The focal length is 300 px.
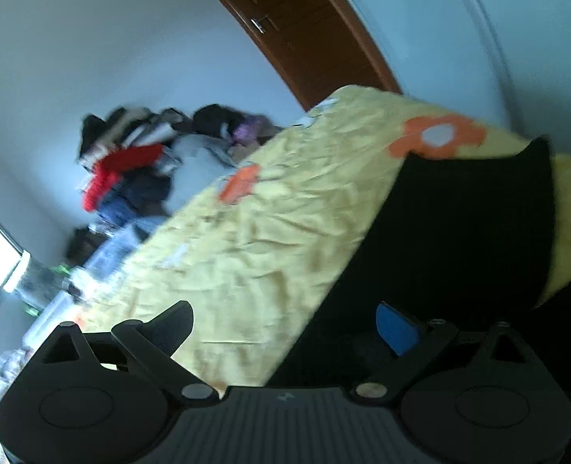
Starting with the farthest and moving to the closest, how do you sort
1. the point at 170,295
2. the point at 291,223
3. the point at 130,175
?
the point at 130,175 → the point at 170,295 → the point at 291,223

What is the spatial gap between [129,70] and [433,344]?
8.383 ft

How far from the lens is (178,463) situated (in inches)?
1.29

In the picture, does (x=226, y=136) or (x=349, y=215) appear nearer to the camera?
(x=349, y=215)

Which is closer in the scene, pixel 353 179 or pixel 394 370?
pixel 394 370

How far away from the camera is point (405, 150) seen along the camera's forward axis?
23.8 cm

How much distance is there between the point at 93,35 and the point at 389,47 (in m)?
2.251

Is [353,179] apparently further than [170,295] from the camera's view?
No

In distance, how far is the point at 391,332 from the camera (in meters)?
0.111

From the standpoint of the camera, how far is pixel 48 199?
230.8cm

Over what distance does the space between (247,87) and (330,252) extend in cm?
219.8

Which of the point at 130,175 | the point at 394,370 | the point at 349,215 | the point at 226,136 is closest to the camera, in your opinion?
the point at 394,370

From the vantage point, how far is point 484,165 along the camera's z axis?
16.1 cm

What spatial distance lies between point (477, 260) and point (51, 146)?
10.132 ft

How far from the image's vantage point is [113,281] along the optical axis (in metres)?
0.574

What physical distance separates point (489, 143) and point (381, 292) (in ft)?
0.521

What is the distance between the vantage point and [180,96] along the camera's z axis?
204.0 centimetres

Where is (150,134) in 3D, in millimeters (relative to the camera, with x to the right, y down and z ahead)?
(-924, -667, 1805)

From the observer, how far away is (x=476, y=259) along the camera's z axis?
5.08 inches

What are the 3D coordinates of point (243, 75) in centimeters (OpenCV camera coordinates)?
(-31.7, -118.7, 201.4)

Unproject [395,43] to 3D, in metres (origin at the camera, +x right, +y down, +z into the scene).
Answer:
(0.401, -0.690, 0.866)

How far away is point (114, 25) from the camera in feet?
5.325

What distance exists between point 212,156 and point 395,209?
5.806 feet
